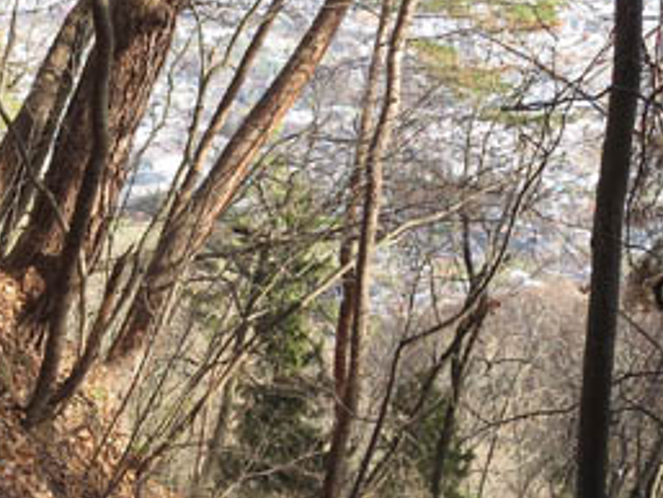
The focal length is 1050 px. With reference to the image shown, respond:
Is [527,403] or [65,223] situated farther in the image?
[527,403]

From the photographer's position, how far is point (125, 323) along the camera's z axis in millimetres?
10025

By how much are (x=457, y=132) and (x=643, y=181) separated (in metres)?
6.78

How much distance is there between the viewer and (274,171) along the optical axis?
41.4ft

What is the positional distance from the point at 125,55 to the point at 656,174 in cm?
435

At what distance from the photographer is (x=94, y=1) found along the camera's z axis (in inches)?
253

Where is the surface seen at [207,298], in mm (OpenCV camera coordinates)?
(-1485, 589, 12457)

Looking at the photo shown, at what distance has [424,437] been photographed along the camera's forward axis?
19.2 meters

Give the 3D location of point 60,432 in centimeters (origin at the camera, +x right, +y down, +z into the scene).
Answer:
(-237, 159, 887)

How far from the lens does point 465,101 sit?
39.7ft

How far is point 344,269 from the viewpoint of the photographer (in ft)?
32.5

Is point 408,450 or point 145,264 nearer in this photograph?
point 145,264

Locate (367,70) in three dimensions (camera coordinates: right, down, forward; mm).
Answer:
(338, -1739, 10746)

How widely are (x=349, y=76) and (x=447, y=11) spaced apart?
1252 millimetres

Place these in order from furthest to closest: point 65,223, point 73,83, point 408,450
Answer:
1. point 408,450
2. point 73,83
3. point 65,223

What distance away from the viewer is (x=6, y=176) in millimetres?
11306

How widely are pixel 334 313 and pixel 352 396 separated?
953 centimetres

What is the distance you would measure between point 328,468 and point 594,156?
374 centimetres

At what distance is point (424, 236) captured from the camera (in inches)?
539

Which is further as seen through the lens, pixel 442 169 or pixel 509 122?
pixel 442 169

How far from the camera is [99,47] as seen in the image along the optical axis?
6.73 meters

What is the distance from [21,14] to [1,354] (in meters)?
5.28

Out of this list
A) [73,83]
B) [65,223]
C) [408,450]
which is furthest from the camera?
[408,450]
